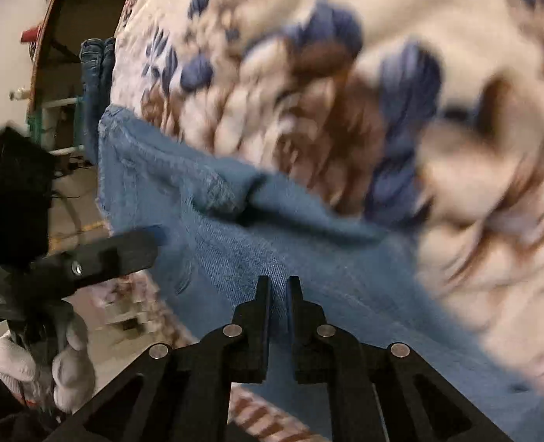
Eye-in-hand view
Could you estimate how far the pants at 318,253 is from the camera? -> approximately 0.110 metres
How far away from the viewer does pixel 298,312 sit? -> approximately 0.089 metres
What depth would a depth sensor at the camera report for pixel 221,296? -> approximately 0.140 metres
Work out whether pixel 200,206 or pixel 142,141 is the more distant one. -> pixel 142,141
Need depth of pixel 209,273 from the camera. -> approximately 0.143 metres
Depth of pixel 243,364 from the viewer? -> approximately 0.066 metres
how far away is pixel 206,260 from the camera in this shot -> approximately 0.142 metres
